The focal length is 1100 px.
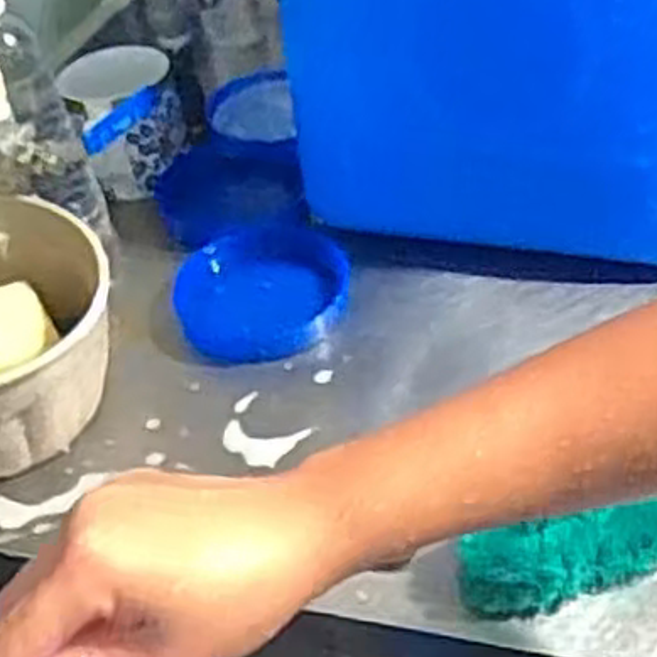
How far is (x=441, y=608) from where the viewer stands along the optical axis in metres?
0.59

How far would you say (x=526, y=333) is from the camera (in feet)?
2.53

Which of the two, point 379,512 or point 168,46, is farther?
point 168,46

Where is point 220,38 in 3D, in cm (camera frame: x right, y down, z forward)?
(-10.8, -29.5, 111.7)

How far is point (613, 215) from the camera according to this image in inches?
29.68

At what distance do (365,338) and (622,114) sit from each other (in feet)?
0.77

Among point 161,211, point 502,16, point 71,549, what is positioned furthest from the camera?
point 161,211

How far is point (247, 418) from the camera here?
0.72 meters

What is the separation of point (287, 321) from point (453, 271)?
0.13 metres

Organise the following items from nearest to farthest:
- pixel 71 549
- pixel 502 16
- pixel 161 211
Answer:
pixel 71 549, pixel 502 16, pixel 161 211

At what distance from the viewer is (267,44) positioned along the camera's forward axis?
114.4 cm

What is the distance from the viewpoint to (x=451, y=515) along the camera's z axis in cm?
40.5

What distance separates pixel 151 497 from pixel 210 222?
0.53 m

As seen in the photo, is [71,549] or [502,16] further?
[502,16]

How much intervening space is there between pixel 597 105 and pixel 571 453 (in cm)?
36.4

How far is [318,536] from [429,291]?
1.393ft

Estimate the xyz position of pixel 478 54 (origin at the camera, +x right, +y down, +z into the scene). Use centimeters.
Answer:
(9.7, -17.8, 69.6)

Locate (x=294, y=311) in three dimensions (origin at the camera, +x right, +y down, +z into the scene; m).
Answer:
(-0.022, -0.013, 0.779)

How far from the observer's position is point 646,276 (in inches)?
30.77

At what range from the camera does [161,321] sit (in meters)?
0.81

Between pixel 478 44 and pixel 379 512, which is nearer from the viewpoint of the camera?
pixel 379 512

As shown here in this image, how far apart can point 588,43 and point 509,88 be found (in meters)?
0.06

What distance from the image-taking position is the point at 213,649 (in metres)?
0.39
